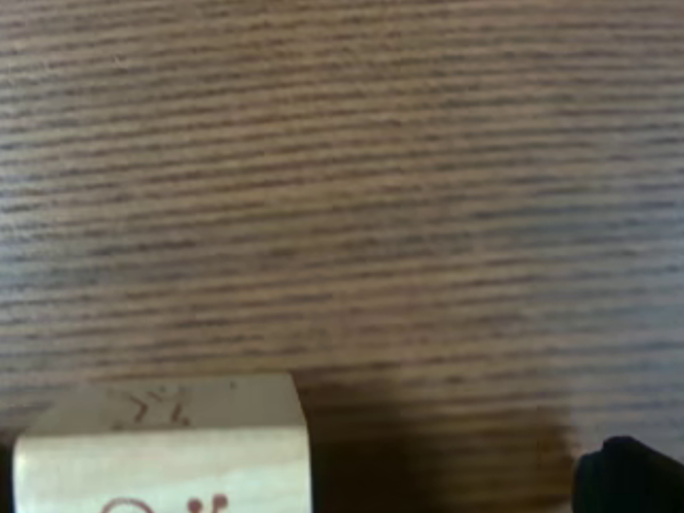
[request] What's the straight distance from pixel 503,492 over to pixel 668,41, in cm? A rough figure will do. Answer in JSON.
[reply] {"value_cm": 7}
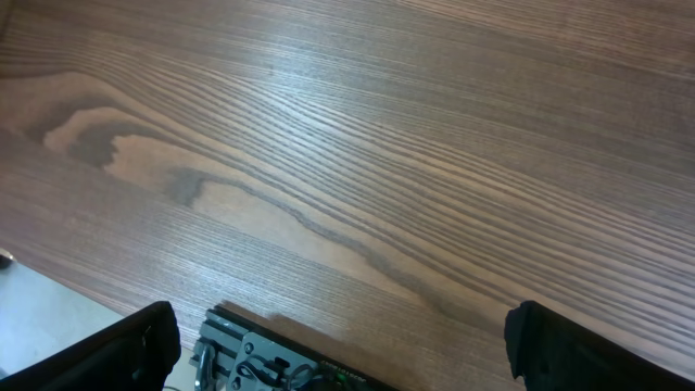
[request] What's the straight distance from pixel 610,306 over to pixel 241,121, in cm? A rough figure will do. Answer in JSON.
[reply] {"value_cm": 39}
